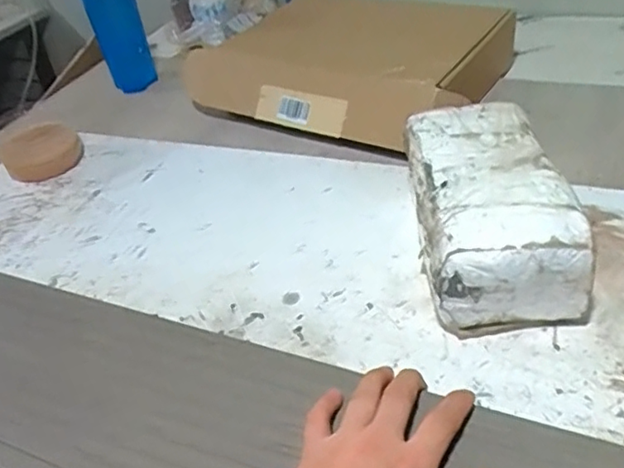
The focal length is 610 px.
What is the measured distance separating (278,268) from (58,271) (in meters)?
0.26

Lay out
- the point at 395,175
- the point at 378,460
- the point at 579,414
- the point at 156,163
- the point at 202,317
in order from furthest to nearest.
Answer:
the point at 156,163
the point at 395,175
the point at 202,317
the point at 579,414
the point at 378,460

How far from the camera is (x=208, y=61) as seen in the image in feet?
3.03

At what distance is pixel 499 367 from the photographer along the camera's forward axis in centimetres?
49.1

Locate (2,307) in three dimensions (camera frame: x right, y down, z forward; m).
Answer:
(-0.270, 0.064, 0.530)

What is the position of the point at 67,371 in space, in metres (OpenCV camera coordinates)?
(-0.184, 0.104, 0.458)

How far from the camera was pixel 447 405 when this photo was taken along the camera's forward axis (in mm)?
374

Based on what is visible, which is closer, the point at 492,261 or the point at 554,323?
the point at 492,261

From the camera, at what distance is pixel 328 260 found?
2.016ft

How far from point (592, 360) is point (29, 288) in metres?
0.48

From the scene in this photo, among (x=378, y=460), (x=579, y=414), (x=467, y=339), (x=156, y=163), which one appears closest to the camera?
(x=378, y=460)

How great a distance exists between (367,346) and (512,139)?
0.23 m

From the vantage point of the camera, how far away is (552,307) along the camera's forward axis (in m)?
0.49

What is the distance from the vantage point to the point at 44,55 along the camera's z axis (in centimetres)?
127.5

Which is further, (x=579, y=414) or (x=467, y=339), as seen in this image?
(x=467, y=339)

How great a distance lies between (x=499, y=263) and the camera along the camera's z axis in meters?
0.46

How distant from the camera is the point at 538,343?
50.5 centimetres

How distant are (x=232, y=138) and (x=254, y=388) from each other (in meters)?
0.52

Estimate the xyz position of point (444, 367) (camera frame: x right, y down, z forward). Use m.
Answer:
(0.108, 0.109, 0.495)

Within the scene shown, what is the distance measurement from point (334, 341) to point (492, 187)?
0.622 ft

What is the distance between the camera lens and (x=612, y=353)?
1.604 ft

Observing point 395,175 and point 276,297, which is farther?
point 395,175

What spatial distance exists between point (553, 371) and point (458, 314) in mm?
84
